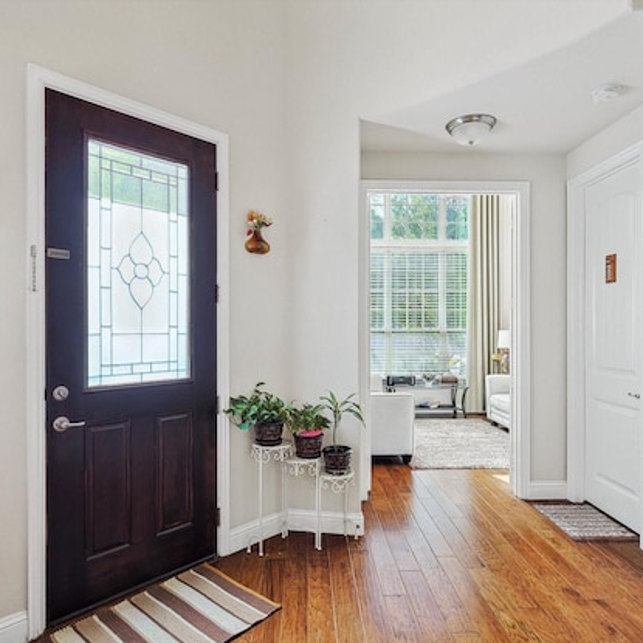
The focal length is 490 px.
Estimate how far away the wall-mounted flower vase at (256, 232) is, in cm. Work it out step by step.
Edges: (259, 212), (257, 254)
Physical size: about 24.3 cm
Size in the image = sqrt((259 - 257)^2 + (254 - 212)^2) = 42 px
Depth = focal length * physical size / size in the image = 490 * 24.3 / 42 = 283.5 cm
